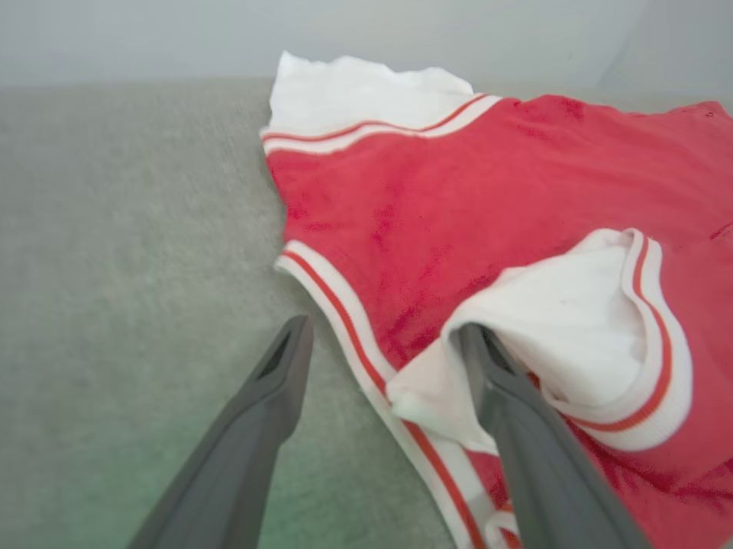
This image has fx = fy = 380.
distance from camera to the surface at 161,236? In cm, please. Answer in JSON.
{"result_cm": 19.3}
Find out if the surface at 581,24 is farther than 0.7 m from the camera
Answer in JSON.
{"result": false}
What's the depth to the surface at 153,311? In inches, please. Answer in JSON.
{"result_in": 6.5}
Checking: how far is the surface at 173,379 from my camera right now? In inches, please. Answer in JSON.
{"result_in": 5.8}
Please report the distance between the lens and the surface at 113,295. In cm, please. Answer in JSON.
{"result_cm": 17.0}
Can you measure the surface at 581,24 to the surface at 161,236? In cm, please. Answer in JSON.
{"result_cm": 53.1}
